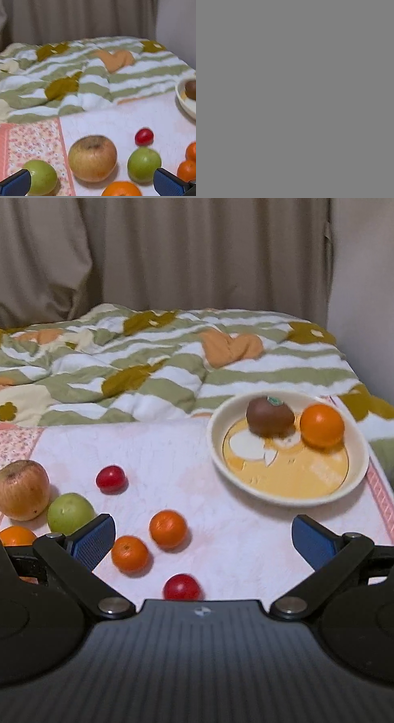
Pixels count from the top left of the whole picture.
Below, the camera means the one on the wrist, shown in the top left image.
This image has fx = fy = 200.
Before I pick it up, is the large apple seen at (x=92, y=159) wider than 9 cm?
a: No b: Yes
a: No
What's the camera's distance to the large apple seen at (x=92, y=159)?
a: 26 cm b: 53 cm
a: 26 cm
